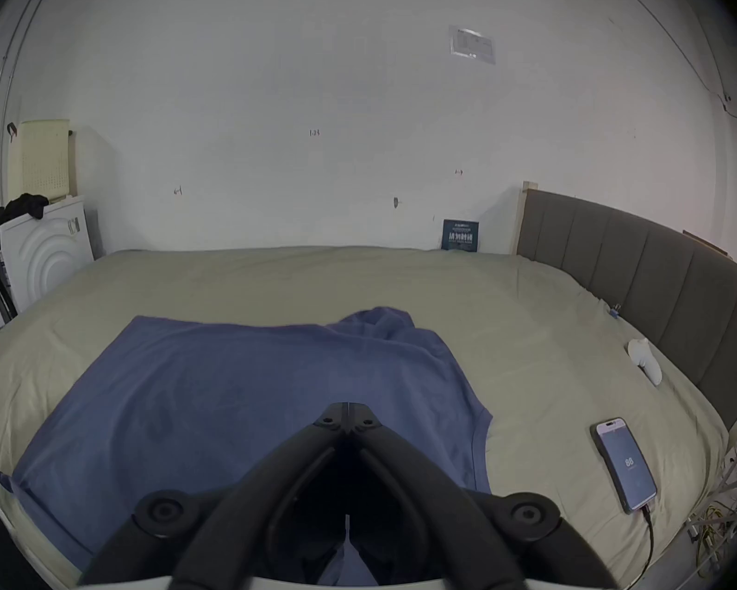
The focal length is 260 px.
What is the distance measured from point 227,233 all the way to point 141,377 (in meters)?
0.88

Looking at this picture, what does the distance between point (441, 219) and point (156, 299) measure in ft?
3.61

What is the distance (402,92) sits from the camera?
854mm

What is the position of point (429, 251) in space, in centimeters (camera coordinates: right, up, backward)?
(25.1, 17.7, -104.8)

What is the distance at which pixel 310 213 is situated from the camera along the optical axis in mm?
1043

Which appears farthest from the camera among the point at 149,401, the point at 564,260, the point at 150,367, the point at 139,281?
the point at 564,260

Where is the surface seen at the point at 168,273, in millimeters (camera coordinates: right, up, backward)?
(-663, 69, -709)

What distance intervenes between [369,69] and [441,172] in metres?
0.53

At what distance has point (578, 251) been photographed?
699 millimetres

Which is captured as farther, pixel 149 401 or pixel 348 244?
pixel 348 244

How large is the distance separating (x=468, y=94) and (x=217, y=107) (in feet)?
3.50

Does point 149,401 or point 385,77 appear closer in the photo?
point 149,401

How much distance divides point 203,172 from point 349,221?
690mm

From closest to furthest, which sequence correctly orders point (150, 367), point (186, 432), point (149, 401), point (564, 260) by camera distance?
point (186, 432) < point (149, 401) < point (150, 367) < point (564, 260)

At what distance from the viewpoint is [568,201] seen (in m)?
0.73

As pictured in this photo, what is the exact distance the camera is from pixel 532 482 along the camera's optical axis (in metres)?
0.23

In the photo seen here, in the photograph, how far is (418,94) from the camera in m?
0.86

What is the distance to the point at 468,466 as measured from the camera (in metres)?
0.26

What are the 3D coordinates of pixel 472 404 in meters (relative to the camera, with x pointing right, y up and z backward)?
(0.150, -0.155, -0.338)

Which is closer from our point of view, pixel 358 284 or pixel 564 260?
pixel 358 284

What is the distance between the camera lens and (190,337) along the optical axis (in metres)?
0.42

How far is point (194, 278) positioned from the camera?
0.68 m

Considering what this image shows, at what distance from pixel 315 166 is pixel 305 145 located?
94mm
